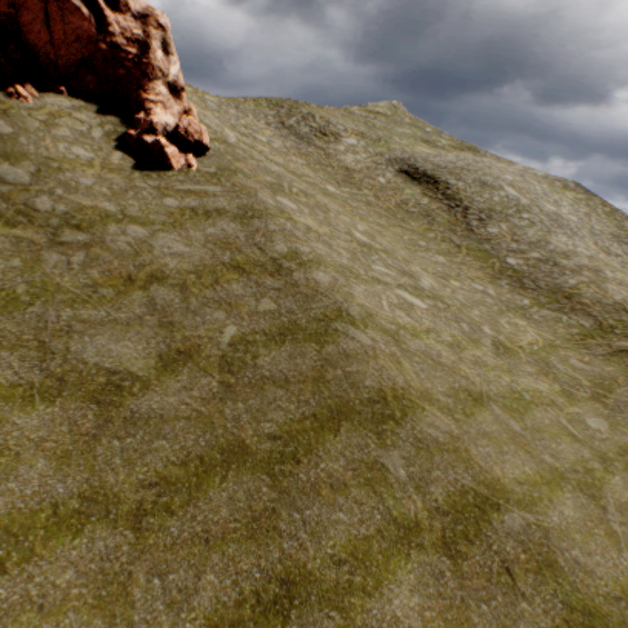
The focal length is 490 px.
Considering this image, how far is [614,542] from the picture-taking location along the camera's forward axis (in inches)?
502

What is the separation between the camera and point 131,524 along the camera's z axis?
31.1ft

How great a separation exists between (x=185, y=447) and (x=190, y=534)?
2.03m

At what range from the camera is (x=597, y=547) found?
40.5 feet

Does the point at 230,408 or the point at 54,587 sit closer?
the point at 54,587

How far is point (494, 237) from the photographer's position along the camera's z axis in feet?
107

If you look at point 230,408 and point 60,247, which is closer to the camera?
point 230,408

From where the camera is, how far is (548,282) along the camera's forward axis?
94.1 ft

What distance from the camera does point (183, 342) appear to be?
1328cm

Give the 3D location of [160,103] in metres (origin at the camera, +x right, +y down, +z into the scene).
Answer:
(-6.68, -9.04, 21.84)

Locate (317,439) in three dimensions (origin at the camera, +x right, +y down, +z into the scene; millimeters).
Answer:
(80, 3087, 11848)

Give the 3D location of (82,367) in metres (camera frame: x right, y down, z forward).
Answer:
(-5.70, 1.33, 11.87)

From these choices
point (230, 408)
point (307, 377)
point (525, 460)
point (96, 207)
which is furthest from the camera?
point (96, 207)

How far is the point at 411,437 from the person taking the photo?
1265 centimetres

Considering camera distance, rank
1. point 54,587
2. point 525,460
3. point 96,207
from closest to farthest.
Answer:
point 54,587 < point 525,460 < point 96,207

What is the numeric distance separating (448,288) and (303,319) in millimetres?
12062

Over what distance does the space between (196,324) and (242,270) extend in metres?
2.97

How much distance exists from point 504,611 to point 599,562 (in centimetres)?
351

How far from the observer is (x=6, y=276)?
13210 mm

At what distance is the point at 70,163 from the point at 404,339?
13.2 metres

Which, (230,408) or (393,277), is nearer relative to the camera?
(230,408)

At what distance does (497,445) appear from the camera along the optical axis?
46.5 feet

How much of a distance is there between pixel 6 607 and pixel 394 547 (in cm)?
737
